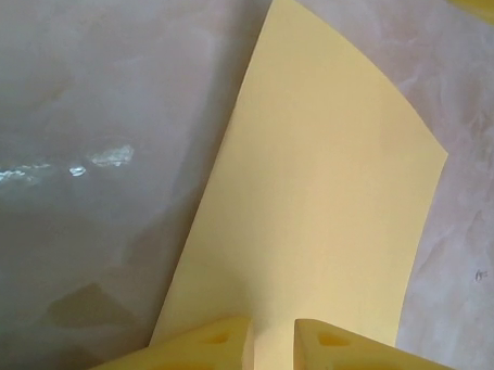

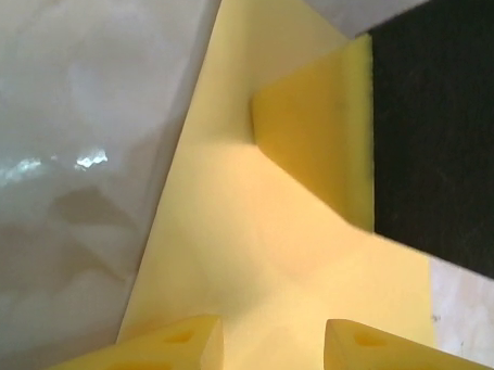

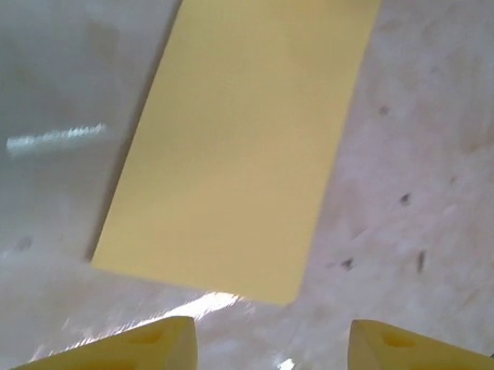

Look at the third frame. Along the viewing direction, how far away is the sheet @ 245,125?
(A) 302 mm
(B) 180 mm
B
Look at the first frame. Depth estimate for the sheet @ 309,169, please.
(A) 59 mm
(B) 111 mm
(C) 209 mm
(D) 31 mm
B
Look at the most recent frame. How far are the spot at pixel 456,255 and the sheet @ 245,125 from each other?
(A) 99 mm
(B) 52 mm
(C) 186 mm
C
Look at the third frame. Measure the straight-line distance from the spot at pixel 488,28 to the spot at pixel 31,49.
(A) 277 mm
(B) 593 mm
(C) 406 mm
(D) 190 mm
A
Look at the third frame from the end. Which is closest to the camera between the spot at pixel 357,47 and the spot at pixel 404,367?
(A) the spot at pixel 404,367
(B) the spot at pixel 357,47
A
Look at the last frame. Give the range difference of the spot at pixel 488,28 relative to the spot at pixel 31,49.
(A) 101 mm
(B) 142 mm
B
